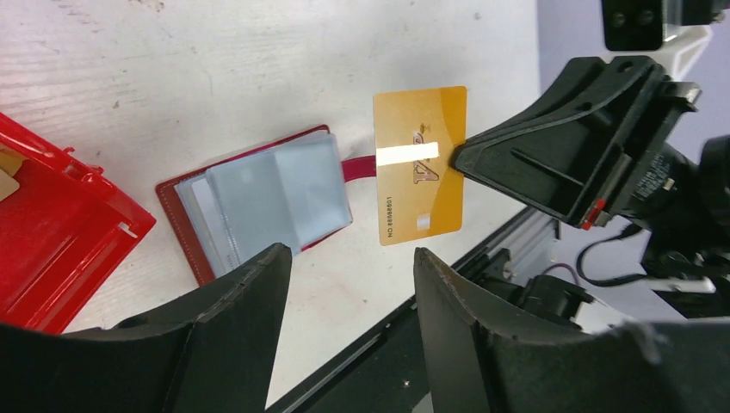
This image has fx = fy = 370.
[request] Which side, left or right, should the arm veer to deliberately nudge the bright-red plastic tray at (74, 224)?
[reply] Left.
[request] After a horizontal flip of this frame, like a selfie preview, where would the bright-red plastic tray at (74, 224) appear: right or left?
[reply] Right.
